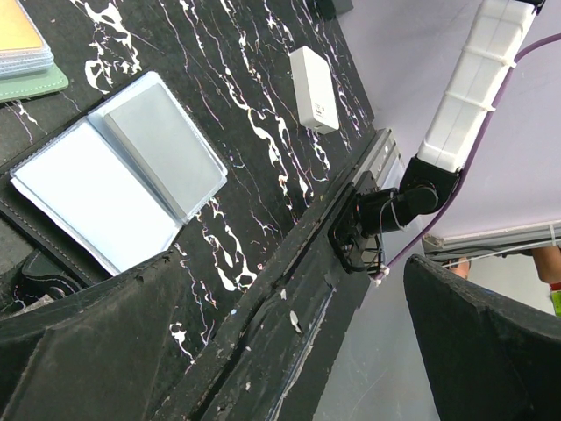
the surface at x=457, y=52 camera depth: 0.65 m
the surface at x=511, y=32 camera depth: 0.39 m
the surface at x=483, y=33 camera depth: 0.41 m
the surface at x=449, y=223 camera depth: 0.83 m
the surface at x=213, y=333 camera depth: 0.30 m
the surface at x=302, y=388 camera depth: 0.37 m
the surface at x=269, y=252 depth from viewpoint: 0.38 m
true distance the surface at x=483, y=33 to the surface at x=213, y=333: 0.42 m
